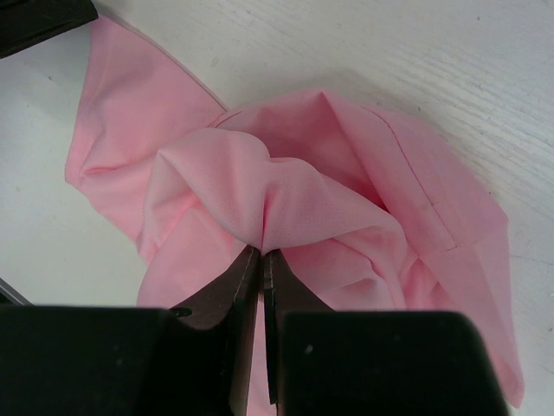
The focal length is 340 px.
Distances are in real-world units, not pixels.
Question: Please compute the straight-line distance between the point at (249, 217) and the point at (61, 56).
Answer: About 26.8 cm, straight-line.

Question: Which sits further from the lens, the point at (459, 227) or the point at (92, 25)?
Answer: The farther one is the point at (92, 25).

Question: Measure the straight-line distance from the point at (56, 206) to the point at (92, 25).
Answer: Roughly 18.0 cm.

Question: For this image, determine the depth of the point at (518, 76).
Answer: Roughly 18.8 cm.

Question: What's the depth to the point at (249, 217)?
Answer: Estimated at 14.9 cm.

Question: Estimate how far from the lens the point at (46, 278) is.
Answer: Close to 38.2 cm.

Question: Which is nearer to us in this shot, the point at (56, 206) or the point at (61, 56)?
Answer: I'd say the point at (61, 56).

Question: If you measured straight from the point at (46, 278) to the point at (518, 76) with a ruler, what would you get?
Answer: I'd say 46.9 cm.

